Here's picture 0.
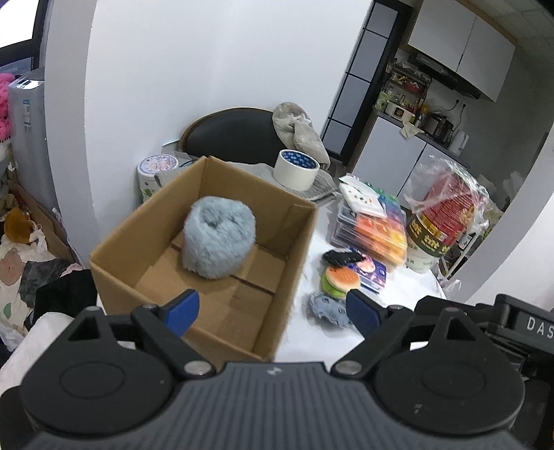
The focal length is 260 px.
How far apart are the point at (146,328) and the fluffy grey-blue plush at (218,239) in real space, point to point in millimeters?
roughly 183 millimeters
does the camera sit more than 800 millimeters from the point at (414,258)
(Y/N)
N
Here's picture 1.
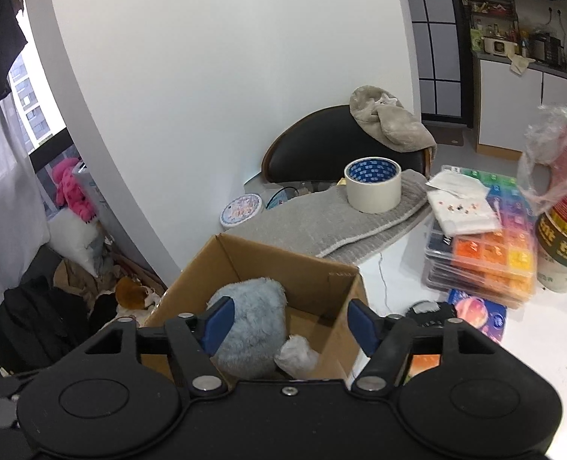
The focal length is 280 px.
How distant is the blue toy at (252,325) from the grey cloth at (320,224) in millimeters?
I'd say 208 millimeters.
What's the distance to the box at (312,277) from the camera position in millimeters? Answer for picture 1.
243 millimeters, roughly.
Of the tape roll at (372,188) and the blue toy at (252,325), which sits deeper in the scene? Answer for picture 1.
The tape roll.
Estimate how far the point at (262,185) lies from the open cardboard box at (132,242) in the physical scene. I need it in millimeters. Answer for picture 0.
My estimate is 165 millimeters.
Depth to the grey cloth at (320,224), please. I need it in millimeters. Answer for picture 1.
393 millimeters from the camera.
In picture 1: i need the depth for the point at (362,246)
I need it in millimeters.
Looks like 355 millimeters.
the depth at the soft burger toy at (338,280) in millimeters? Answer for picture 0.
Somewhere near 314 millimeters.
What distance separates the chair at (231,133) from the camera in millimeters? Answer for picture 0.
856 millimeters.
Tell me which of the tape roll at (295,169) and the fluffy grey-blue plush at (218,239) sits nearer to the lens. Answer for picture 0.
The fluffy grey-blue plush is in front.
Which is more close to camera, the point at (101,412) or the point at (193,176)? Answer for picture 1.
The closer one is the point at (101,412).
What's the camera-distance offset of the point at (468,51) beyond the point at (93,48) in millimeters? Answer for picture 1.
That's about 1132 millimeters.
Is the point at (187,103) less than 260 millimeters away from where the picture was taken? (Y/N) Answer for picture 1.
N
